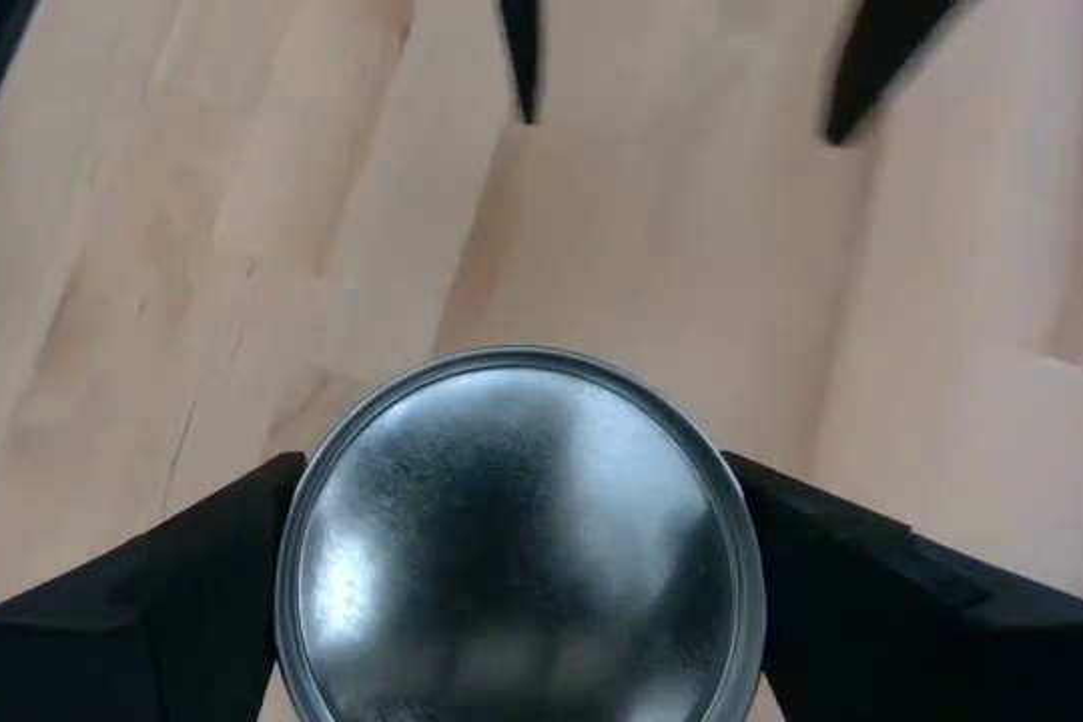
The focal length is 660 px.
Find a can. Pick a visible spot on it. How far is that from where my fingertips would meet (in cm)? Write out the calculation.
Where the fingertips would meet: at (516, 478), depth ≈ 10.9 cm
Can: at (520, 568), depth ≈ 9.5 cm
Forward = object depth - fingertip depth = 9.5 - 10.9 = -1.4 cm
Right of the fingertips ≈ -0.1 cm
Down from the fingertips ≈ 1.1 cm
Distance = sqrt(forward^2 + right^2 + down^2) = sqrt((-1.4)^2 + (-0.1)^2 + 1.1^2) = 1.8 cm
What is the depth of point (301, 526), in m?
0.093
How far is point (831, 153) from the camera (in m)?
0.241
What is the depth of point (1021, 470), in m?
0.221
